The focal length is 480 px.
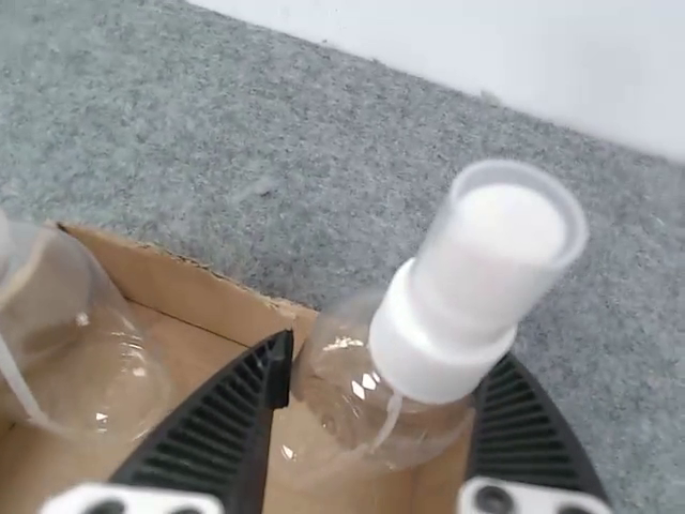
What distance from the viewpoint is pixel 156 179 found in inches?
11.86

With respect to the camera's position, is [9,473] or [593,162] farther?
[593,162]

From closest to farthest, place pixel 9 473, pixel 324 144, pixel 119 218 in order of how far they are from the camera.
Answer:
pixel 9 473 < pixel 119 218 < pixel 324 144

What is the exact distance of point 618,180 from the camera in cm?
35.3

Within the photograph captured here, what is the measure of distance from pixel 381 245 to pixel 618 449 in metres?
0.173

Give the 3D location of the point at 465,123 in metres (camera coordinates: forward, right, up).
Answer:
(0.369, 0.086, 0.102)

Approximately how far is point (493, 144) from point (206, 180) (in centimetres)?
21.0

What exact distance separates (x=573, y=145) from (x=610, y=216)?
63mm

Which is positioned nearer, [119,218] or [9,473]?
[9,473]

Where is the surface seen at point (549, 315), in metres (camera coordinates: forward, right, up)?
(0.296, 0.120, -0.035)

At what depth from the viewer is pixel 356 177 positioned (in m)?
0.335

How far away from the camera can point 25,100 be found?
31.0 cm

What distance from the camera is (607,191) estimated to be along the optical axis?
34.9cm

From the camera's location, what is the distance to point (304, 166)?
0.332 meters

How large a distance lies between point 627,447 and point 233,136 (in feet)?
0.997

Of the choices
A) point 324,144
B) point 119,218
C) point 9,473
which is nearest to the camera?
point 9,473

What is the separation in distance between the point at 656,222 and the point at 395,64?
224mm

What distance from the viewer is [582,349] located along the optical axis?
0.936ft

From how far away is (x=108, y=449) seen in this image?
0.703ft

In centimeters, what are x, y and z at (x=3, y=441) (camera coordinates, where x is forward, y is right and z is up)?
(20.8, -15.1, -8.0)

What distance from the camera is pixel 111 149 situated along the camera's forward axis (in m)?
0.305

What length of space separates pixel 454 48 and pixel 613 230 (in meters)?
0.172

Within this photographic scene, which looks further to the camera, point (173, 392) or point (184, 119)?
point (184, 119)
